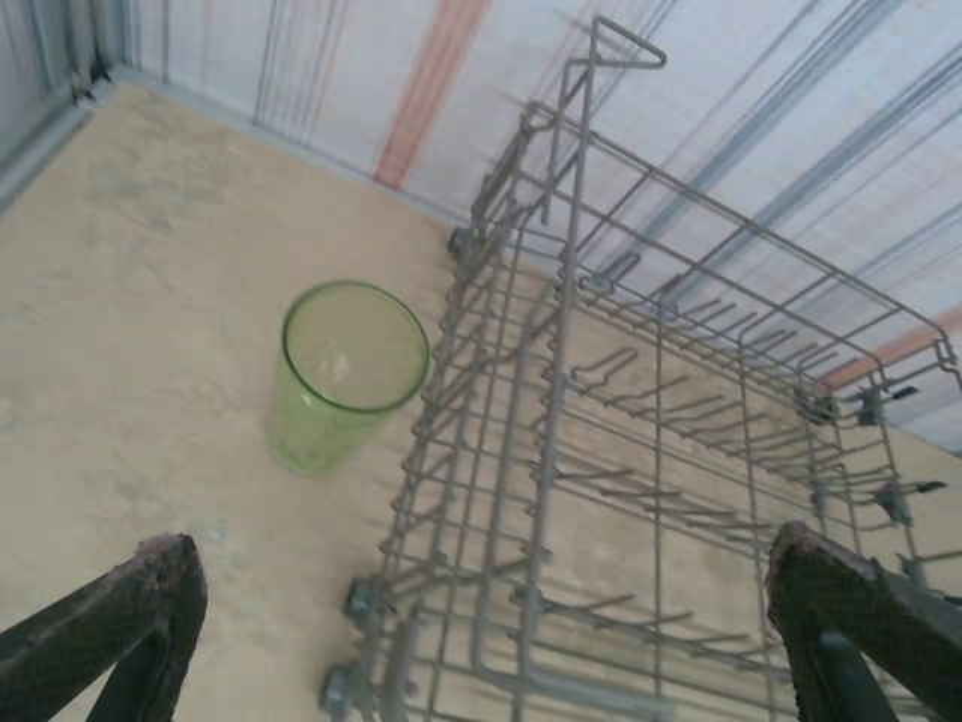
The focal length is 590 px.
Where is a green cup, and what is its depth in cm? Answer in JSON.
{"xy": [355, 352], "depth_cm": 38.2}
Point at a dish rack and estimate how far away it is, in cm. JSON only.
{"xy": [639, 409], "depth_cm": 58.3}
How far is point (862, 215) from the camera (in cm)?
55.6
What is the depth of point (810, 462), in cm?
64.2
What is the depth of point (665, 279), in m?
0.653
